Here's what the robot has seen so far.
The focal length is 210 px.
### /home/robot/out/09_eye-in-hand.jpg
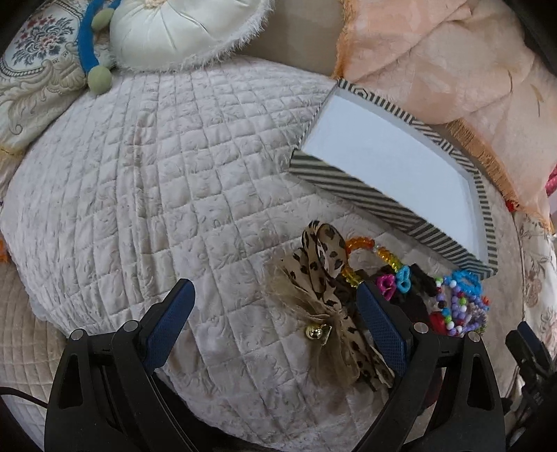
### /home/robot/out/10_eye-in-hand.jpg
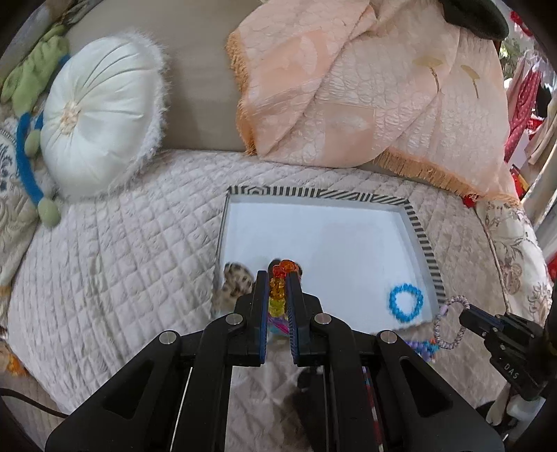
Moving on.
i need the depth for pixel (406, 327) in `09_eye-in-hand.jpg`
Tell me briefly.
Somewhere near 6.8 centimeters.
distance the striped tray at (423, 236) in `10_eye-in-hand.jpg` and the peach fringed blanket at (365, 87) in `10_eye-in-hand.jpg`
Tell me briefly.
Just about 29.3 centimeters.
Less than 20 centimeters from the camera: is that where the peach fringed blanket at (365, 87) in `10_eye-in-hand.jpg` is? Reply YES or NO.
NO.
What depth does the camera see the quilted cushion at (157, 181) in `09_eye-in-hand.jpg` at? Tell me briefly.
I'd say 19.3 centimeters.
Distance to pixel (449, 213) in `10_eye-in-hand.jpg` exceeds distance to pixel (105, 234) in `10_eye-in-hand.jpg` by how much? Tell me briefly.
Roughly 10.2 centimeters.
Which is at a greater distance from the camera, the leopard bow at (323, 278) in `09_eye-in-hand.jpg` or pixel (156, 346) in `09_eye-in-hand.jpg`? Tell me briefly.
The leopard bow at (323, 278) in `09_eye-in-hand.jpg` is deeper.
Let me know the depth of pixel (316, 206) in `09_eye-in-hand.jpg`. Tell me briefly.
I'd say 21.0 centimeters.
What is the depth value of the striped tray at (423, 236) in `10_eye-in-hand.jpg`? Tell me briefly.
30.6 centimeters.
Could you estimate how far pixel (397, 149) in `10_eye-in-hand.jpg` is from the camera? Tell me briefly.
About 37.5 centimeters from the camera.
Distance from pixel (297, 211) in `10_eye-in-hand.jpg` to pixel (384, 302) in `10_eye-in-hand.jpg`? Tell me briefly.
Estimated: 20.0 centimeters.
